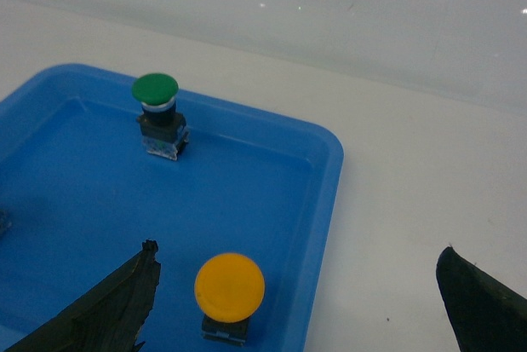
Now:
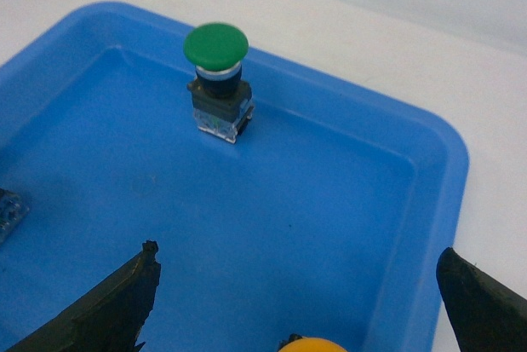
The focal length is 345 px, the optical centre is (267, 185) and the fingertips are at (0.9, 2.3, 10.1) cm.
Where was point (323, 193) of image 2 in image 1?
[244, 190]
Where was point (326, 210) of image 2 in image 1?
[247, 201]
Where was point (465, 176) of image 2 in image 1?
[340, 164]
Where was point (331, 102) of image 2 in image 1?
[247, 125]
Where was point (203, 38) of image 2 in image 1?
[145, 83]
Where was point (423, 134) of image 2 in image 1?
[313, 140]
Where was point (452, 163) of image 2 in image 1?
[332, 157]
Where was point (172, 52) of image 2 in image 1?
[122, 99]
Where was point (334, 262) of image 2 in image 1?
[255, 234]
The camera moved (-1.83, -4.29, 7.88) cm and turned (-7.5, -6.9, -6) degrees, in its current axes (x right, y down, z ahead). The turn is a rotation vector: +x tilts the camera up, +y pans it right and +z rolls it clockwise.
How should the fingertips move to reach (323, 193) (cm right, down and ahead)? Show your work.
Same point in image 1: (244, 190)
Lens distortion: small
Without the rotation = (244, 190) rotated by (7.5, 6.9, 6) degrees = (288, 144)
Shift in y = 144 - 193 = -49 px
Pixels from centre = 144 - 185 = -41 px
Depth = (focal length · move down - pixels from centre · move ahead) / shift = (345 · (-4.29) - (-41) · 7.88) / (-49) = (-1480.05 - (-323.08)) / (-49) = -1156.97 / (-49) = 23.6 cm
Right of the camera = (x - centre x) · depth / focal length = (323 - 267) · 23.6 / 345 = 3.8 cm
Down from the camera = (y - centre y) · depth / focal length = (193 - 185) · 23.6 / 345 = 0.5 cm
From the fingertips = (right, down, depth) - fingertips = (3.8, 0.5, 23.6) - (0.9, 2.3, 10.1) = (2.9, -1.8, 13.5) cm
Would closing now pinch that exact spot? no
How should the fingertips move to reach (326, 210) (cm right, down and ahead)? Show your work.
Same point in image 1: (247, 201)
Lens distortion: small
Without the rotation = (247, 201) rotated by (7.5, 6.9, 6) degrees = (289, 156)
Shift in y = 156 - 210 = -54 px
Pixels from centre = 156 - 185 = -29 px
Depth = (focal length · move down - pixels from centre · move ahead) / shift = (345 · (-4.29) - (-29) · 7.88) / (-54) = (-1480.05 - (-228.52)) / (-54) = -1251.53 / (-54) = 23.2 cm
Right of the camera = (x - centre x) · depth / focal length = (326 - 267) · 23.2 / 345 = 4.0 cm
Down from the camera = (y - centre y) · depth / focal length = (210 - 185) · 23.2 / 345 = 1.7 cm
From the fingertips = (right, down, depth) - fingertips = (4.0, 1.7, 23.2) - (0.9, 2.3, 10.1) = (3.1, -0.6, 13.1) cm
Would closing now pinch that exact spot? no
